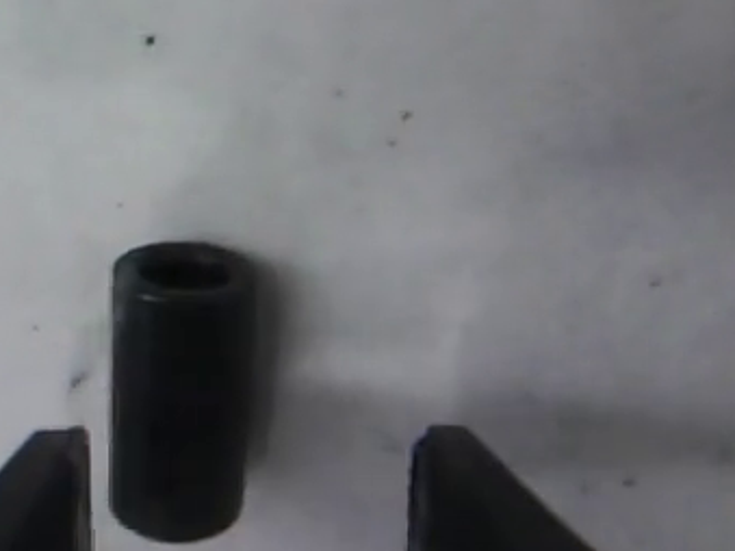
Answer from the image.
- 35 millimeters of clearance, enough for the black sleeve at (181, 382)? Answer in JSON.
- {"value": true}
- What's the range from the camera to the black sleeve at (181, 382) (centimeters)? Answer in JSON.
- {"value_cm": 13}
